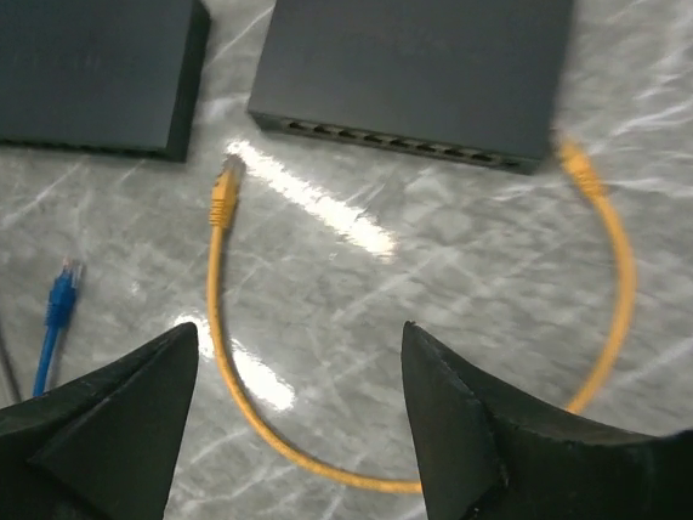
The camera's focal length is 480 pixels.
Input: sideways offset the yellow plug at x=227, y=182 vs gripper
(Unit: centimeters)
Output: 4.6 cm to the left
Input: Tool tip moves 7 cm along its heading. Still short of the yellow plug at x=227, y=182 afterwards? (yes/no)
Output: yes
